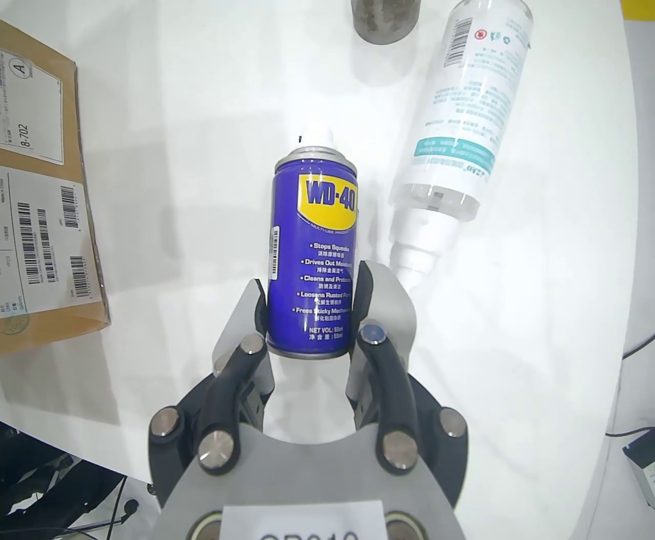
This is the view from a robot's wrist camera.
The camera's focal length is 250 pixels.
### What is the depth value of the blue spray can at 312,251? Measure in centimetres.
10.8 cm

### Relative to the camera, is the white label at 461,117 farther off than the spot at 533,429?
no

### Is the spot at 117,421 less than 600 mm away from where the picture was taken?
yes

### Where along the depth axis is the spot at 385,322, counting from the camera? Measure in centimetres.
9.0 cm

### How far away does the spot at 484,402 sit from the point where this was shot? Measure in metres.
0.149 m

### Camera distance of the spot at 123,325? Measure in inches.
8.3 in

